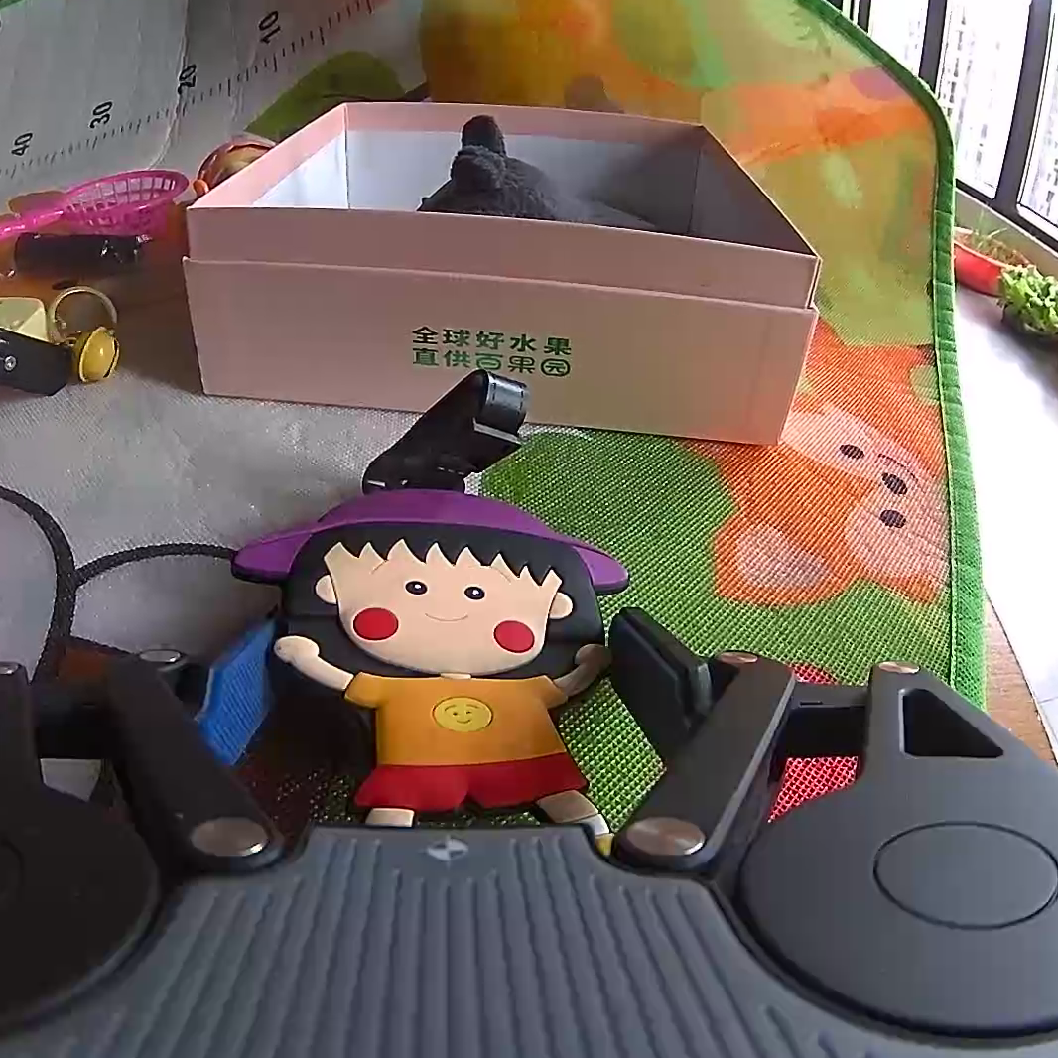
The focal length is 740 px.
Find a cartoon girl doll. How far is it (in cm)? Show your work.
Pixel: (450, 614)
Endpoints: (273, 650), (598, 675)
Apparent size = sqrt((598 - 273)^2 + (675 - 650)^2) = 326 px
Actual size: about 5.6 cm
Distance from the camera = focal length * actual size / apparent size = 740 * 5.6 / 326 = 12.7 cm
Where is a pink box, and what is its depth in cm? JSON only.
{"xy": [324, 292], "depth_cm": 22.0}
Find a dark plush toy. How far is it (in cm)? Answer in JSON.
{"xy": [488, 180], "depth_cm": 22.1}
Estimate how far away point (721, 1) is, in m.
0.39
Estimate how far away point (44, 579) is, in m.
0.18
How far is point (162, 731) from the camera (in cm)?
7.3
